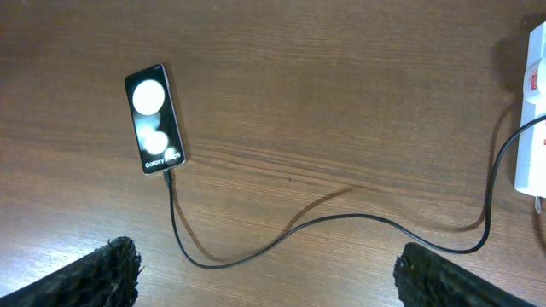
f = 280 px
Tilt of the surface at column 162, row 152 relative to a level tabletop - 1°
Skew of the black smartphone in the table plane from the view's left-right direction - 74°
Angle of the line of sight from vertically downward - 12°
